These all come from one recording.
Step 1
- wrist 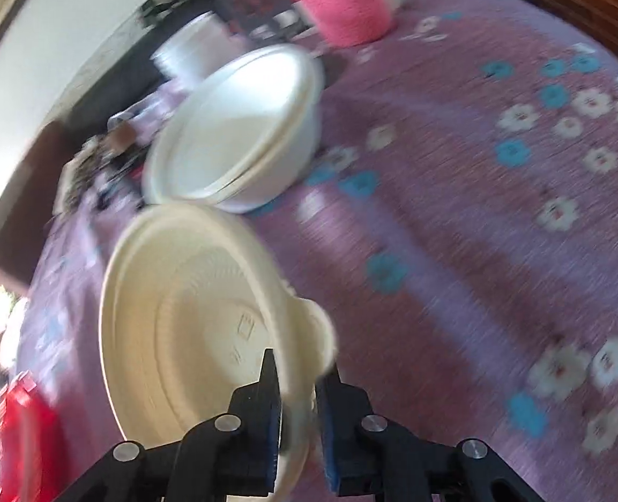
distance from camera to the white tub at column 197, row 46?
It's about 29.0 centimetres away.
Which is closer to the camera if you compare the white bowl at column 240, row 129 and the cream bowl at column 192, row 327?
Going with the cream bowl.
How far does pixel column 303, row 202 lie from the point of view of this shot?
It's roughly 21.1 centimetres from the lens.
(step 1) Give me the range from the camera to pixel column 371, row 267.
Its depth is about 16.7 centimetres.
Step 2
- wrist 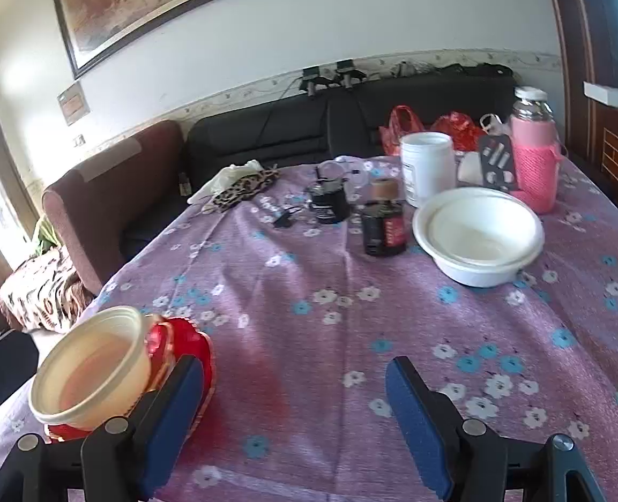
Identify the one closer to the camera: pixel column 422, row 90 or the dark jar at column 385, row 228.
The dark jar at column 385, row 228 is closer to the camera.
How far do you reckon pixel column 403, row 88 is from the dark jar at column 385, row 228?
Somewhere around 127.2 centimetres.
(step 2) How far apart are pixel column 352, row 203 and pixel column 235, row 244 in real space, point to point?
Roughly 21.3 centimetres in a straight line.
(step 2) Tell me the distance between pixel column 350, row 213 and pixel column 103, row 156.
Approximately 140.0 centimetres.
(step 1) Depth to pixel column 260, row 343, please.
Close to 13.9 centimetres.
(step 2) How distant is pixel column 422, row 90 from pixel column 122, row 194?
Roughly 151.6 centimetres in a straight line.
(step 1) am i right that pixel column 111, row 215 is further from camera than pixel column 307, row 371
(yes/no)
yes
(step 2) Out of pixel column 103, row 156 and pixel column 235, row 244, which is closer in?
Should be pixel column 235, row 244.
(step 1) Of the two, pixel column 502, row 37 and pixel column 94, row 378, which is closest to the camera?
Pixel column 502, row 37.
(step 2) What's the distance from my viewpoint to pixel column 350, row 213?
Pixel column 350, row 213 sits about 53.8 centimetres away.
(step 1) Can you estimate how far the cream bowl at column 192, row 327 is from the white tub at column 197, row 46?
Close to 30.0 centimetres.
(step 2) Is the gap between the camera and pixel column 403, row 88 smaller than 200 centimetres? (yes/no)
yes
